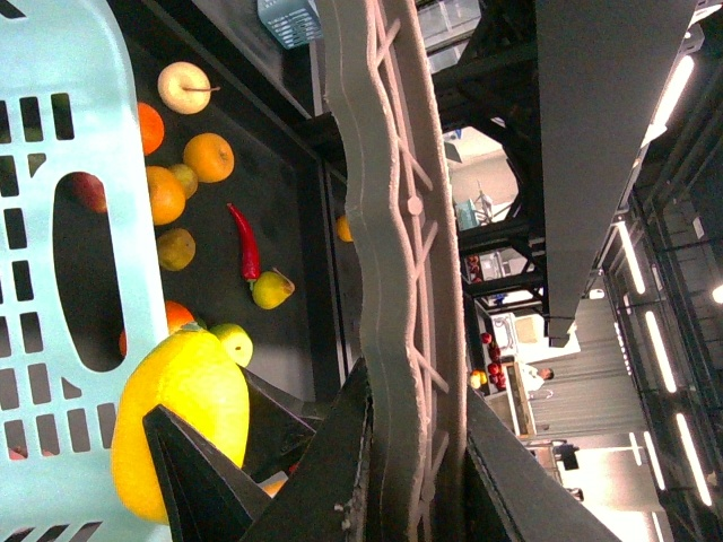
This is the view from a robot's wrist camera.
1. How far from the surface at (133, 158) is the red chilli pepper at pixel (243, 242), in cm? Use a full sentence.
From the red chilli pepper at pixel (243, 242) to the surface at (133, 158) it is 60.8cm.
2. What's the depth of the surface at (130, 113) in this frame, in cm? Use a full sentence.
The surface at (130, 113) sits 24.2cm from the camera.
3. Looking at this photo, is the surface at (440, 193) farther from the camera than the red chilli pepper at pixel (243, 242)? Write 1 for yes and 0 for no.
0
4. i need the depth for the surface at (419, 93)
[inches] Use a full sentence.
From where the picture was taken, the surface at (419, 93) is about 3.0in away.
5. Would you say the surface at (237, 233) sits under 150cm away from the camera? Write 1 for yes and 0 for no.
1
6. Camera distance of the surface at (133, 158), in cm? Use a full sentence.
The depth of the surface at (133, 158) is 24.3cm.
